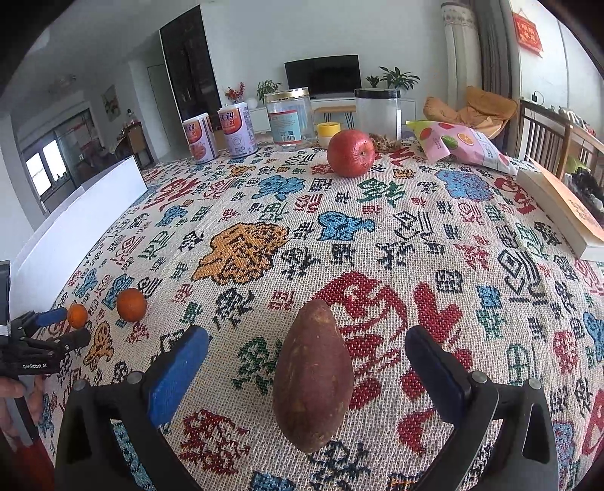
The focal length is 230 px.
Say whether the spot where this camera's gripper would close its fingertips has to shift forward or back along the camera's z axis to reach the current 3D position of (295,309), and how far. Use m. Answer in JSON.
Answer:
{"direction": "forward", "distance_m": 0.037}

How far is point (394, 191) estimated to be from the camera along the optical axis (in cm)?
26.4

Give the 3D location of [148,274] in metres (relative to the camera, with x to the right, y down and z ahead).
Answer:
(-0.177, 0.017, 0.221)

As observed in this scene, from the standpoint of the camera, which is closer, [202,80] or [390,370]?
[390,370]

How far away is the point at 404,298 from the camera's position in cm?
15.7

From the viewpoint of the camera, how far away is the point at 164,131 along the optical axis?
11.164ft

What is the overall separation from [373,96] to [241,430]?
1.470ft

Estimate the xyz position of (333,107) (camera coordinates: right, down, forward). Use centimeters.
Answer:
(30.9, -168.3, 215.9)

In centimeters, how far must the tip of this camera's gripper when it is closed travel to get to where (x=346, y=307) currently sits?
4.2

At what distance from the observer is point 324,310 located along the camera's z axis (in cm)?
13.3

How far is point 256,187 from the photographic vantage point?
32.5cm

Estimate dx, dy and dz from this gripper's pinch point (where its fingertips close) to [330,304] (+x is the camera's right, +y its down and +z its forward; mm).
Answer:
(17, -5, 35)

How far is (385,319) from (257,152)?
0.45 meters

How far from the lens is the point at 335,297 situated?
0.554 feet

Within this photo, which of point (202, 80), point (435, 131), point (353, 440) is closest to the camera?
point (353, 440)

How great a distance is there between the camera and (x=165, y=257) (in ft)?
0.79

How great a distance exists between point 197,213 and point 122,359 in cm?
22.0

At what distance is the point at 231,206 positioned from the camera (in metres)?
0.30

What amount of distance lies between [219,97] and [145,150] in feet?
6.47

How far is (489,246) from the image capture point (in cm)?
16.6

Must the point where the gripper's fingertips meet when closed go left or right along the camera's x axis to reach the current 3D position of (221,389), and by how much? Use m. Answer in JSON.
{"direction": "left", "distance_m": 0.055}

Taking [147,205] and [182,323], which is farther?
[147,205]

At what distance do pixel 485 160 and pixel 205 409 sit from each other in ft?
1.59

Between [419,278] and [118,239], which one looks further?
[118,239]

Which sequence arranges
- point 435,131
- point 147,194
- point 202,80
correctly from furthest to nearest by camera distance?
1. point 202,80
2. point 147,194
3. point 435,131

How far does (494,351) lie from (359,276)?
0.396 feet

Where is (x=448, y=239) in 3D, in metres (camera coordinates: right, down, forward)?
(0.136, -0.019, 0.190)
